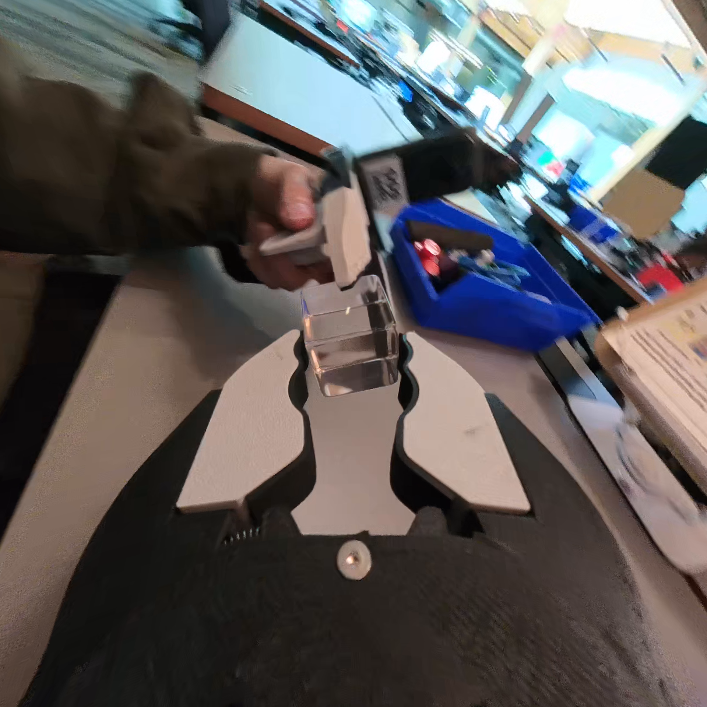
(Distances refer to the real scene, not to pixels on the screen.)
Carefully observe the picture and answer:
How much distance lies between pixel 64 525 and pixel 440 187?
0.31 m

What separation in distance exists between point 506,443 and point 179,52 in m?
4.34

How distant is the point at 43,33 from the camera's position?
191.5 centimetres

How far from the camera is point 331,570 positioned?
1.93 inches

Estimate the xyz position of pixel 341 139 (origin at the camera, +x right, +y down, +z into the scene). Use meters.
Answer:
(-0.026, -0.481, 0.668)

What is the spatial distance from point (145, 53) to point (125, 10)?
1066 millimetres

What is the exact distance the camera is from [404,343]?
118 mm

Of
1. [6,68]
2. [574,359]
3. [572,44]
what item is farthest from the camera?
[572,44]

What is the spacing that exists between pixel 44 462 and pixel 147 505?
0.16m

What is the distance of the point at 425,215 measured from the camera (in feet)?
1.61

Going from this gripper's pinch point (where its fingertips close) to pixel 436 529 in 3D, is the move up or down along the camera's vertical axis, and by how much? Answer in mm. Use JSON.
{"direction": "down", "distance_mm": 42}

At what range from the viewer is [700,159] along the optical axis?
50.53 inches

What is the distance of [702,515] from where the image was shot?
0.39 meters

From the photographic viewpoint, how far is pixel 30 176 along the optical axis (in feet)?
0.71

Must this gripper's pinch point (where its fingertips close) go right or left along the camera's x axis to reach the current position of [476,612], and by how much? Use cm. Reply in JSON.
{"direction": "right", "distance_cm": 1.8}

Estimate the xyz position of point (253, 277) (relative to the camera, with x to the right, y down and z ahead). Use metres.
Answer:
(-0.087, -0.066, 0.257)

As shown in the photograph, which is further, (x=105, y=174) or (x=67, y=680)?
(x=105, y=174)

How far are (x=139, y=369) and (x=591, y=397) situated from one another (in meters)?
0.64

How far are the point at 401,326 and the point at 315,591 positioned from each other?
0.37m

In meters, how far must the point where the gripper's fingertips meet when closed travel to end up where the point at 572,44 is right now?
7.41

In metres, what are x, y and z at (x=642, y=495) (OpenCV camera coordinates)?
(0.376, 0.184, 0.386)

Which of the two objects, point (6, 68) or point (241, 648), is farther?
point (6, 68)

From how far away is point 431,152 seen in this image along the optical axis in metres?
0.21

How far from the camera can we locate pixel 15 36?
175.2 cm

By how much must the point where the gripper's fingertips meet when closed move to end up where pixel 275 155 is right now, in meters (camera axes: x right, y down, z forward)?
(-0.062, -0.149, 0.091)

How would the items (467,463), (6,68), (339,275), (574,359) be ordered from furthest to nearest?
(574,359) → (6,68) → (339,275) → (467,463)

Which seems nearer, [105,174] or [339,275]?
[339,275]
